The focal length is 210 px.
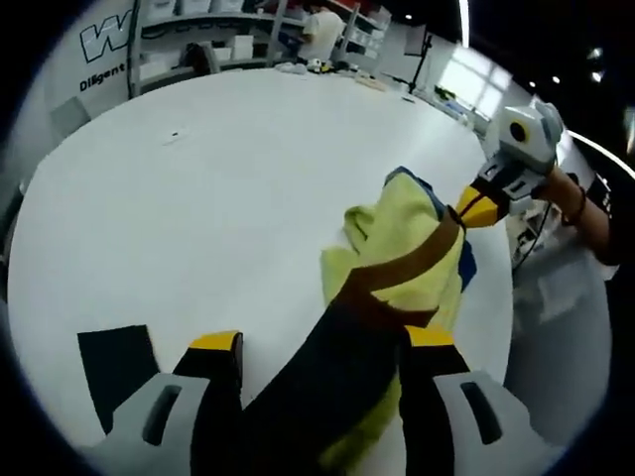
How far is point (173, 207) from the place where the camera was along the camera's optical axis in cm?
17.6

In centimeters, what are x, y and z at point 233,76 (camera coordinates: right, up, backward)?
(-36.0, 65.3, -61.0)

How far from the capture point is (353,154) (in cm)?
31.8

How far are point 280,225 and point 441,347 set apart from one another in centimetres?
16.3

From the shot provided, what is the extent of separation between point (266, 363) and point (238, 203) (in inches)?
5.91

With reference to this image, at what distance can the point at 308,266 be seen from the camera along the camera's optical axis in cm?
17.4

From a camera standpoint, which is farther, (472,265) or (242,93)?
(242,93)

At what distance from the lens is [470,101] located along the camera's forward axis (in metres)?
3.440

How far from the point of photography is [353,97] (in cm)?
62.2

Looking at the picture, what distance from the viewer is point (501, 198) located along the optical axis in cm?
15.7

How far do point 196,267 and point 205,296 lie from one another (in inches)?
1.07

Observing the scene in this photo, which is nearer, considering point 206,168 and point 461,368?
point 461,368

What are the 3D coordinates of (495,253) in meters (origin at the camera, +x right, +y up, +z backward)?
(0.286, -0.026, -0.260)

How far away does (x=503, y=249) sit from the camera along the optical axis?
0.910 feet

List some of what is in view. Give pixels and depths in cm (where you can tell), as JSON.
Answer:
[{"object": "dark rectangle", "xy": [119, 372]}, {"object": "garment", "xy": [397, 262]}, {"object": "white table", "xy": [198, 198], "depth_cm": 19.1}]

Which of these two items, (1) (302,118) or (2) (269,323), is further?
(1) (302,118)

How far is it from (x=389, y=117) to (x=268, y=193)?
0.537 m

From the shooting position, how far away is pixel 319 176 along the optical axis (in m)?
0.258
